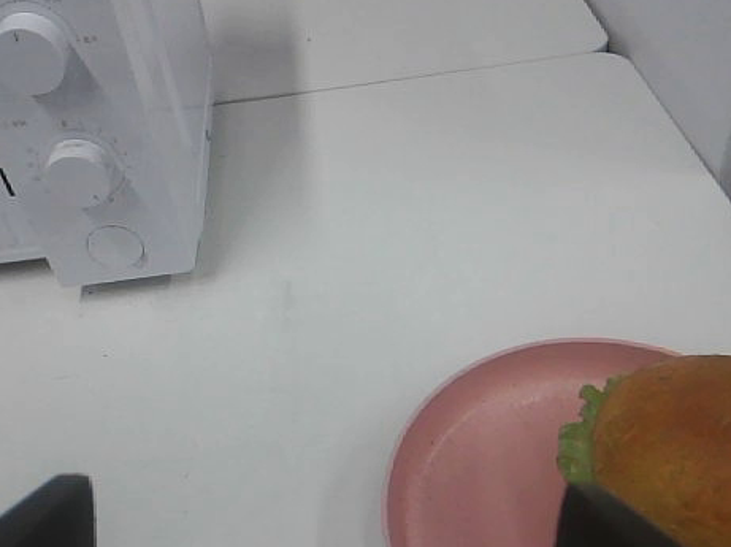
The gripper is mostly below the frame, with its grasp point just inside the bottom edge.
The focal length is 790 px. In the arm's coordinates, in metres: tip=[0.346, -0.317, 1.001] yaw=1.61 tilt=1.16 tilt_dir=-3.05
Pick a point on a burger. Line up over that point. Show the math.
Burger: at (720, 463)
Spot straight below the gripper: below the picture
Offset right in the picture: about 0.122 m
Offset up in the picture: about 0.095 m
Picture right, in the arm's axes = (cos(yaw), sin(yaw)) = (cos(1.61), sin(1.61)) = (-0.039, 0.999)
Picture up, in the arm's axes = (-sin(yaw), cos(yaw)) = (-0.999, -0.039)
Move = offset right * picture right + offset up * picture up = 0.122 * (-0.039, 0.999) + 0.095 * (-0.999, -0.039) = (-0.100, 0.118) m
Target = tip + move = (0.346, -0.317) + (-0.100, 0.118) = (0.246, -0.199) m
Distance to move = sqrt((-0.100)^2 + 0.118^2) = 0.155 m
Lined up before the move (within 0.02 m)? 0.155 >= 0.02, so no
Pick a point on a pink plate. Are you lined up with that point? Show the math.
Pink plate: at (479, 517)
Spot straight below the gripper: below the picture
Offset right in the picture: about 0.052 m
Offset up in the picture: about 0.144 m
Picture right, in the arm's axes = (cos(yaw), sin(yaw)) = (cos(1.61), sin(1.61)) = (-0.039, 0.999)
Picture up, in the arm's axes = (-sin(yaw), cos(yaw)) = (-0.999, -0.039)
Move = offset right * picture right + offset up * picture up = 0.052 * (-0.039, 0.999) + 0.144 * (-0.999, -0.039) = (-0.146, 0.046) m
Target = tip + move = (0.346, -0.317) + (-0.146, 0.046) = (0.200, -0.271) m
Distance to move = sqrt((-0.146)^2 + 0.046^2) = 0.153 m
Lined up (within 0.02 m)? 0.153 >= 0.02, so no
